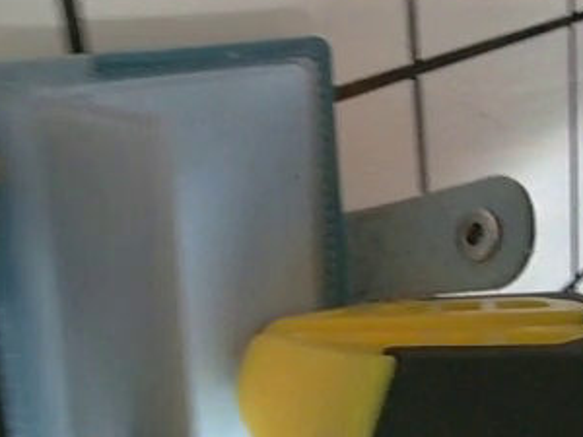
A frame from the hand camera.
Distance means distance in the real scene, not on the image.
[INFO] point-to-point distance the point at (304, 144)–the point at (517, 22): 110 millimetres
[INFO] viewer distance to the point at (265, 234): 161 millimetres
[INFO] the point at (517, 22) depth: 241 millimetres
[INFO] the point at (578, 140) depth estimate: 287 millimetres
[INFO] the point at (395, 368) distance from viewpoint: 116 millimetres
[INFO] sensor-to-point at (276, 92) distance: 160 millimetres
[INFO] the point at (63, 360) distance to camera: 118 millimetres
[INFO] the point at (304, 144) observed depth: 167 millimetres
